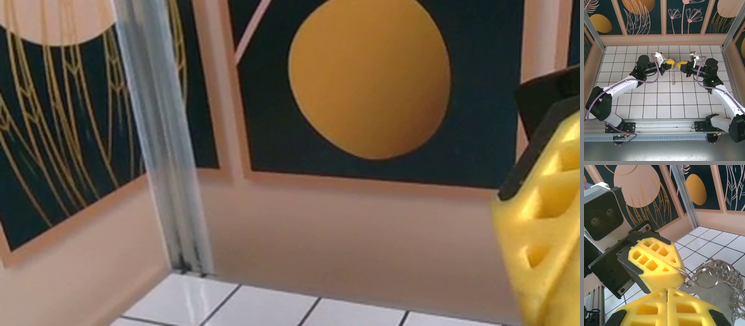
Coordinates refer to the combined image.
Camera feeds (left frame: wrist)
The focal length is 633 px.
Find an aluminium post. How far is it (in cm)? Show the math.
Position in the image: (152, 67)
Edges: (127, 71), (175, 62)
Apparent size = √((175 − 127)² + (71 − 62)²) = 49 px
Physical size ≈ 5.5 cm
Distance = focal length × physical size / apparent size = 633 × 5.5 / 49 = 71.1 cm
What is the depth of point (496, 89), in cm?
62.2
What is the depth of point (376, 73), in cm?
65.4
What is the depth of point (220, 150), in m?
0.759
